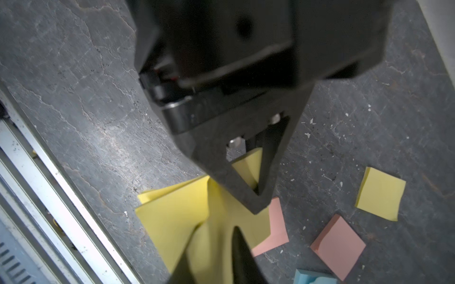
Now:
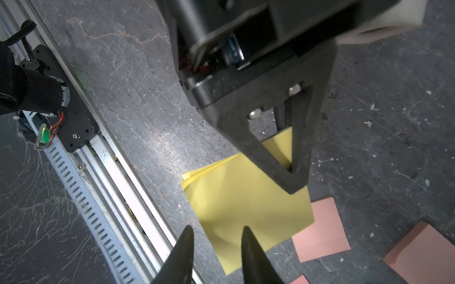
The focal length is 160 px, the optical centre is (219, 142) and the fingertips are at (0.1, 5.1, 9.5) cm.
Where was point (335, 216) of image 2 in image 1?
[279, 214]
